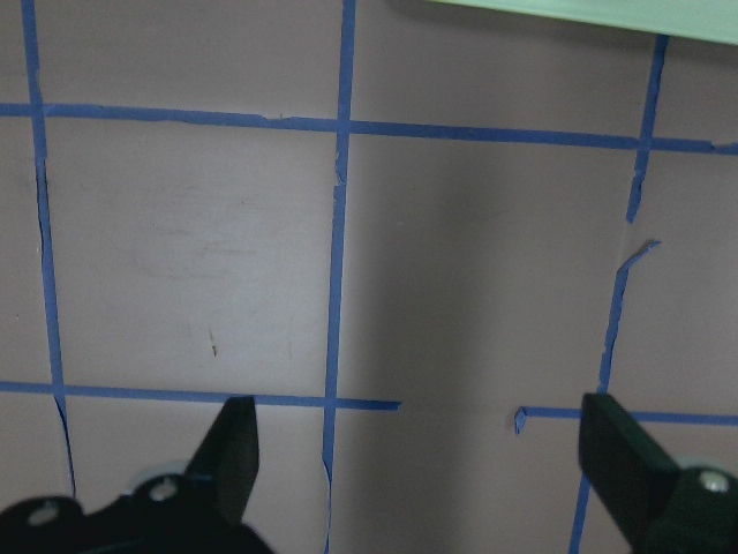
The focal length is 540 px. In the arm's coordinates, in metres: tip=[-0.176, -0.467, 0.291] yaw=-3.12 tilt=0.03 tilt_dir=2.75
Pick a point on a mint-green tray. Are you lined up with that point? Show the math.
Mint-green tray: pixel (708, 20)
Going straight down, the gripper lands at: (390, 247)
Offset right in the image: about 0.236 m
Offset up in the image: about 0.166 m
Image right, in the arm's axes = (cos(yaw), sin(yaw)) = (cos(-3.12), sin(-3.12)) = (-1.000, -0.022)
Image up, in the arm's axes = (-sin(yaw), cos(yaw)) = (0.022, -1.000)
Move = offset right * image right + offset up * image up = 0.236 * (-1.000, -0.022) + 0.166 * (0.022, -1.000) = (-0.232, -0.171) m
Goal = tip + move = (-0.176, -0.467) + (-0.232, -0.171) = (-0.408, -0.638) m
Length of the move = sqrt((-0.232)^2 + (-0.171)^2) = 0.288 m
Lined up (within 0.02 m)? 0.288 >= 0.02, so no
